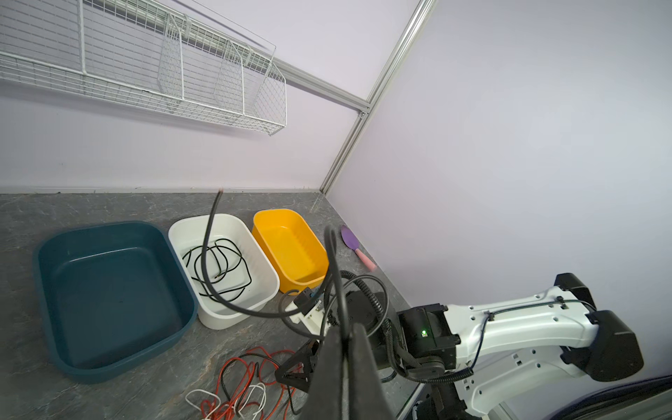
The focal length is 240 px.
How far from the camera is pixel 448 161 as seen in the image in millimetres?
763

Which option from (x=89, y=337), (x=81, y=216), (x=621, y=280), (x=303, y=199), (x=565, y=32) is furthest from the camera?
(x=303, y=199)

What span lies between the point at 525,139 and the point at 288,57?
0.670 m

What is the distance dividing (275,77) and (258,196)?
359mm

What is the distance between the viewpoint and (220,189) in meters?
0.775

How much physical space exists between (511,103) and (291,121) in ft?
2.125

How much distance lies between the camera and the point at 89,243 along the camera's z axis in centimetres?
42.2

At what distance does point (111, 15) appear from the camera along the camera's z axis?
409 mm

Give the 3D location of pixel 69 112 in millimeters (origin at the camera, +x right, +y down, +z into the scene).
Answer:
(-527, -170, 459)

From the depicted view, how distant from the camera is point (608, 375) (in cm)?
32.0

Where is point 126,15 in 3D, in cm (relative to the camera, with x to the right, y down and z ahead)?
(-37.8, -31.5, 41.7)

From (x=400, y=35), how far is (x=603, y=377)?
92.8 cm

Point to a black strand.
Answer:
(205,254)

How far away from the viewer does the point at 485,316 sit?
0.337 m

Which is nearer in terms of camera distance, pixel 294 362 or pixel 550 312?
pixel 550 312

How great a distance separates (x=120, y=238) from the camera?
17.94 inches

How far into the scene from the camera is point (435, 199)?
2.599ft

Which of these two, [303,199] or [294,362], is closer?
[294,362]
